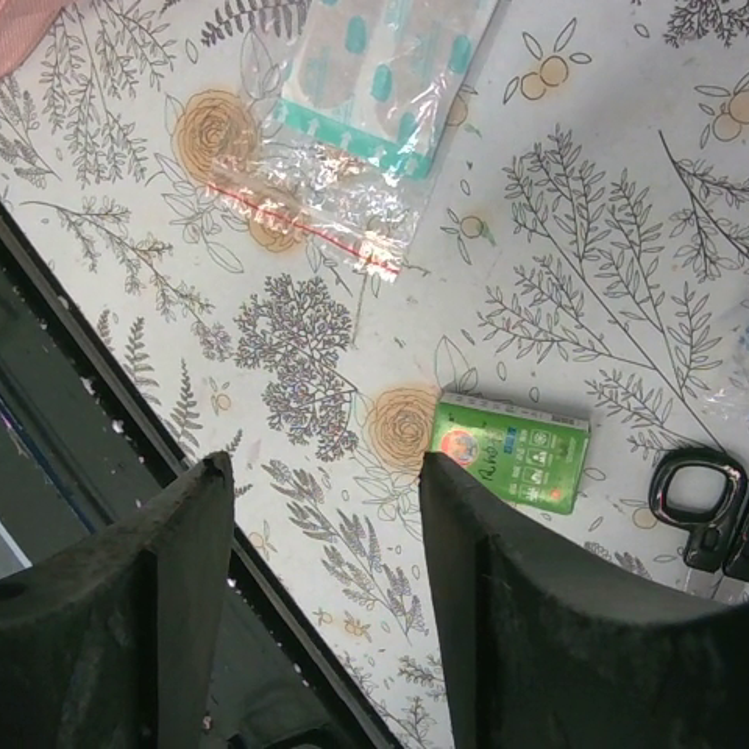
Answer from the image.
Still short of the scissors after the jaws advance 2 in straight ahead?
=> nope
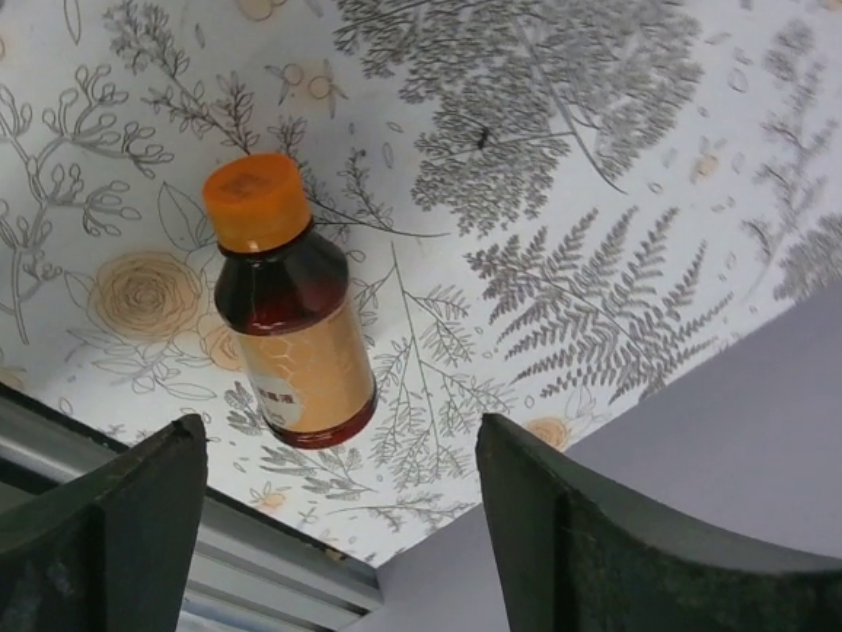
Still short of the bottle after the jaws advance 3 in straight ahead?
=> nope
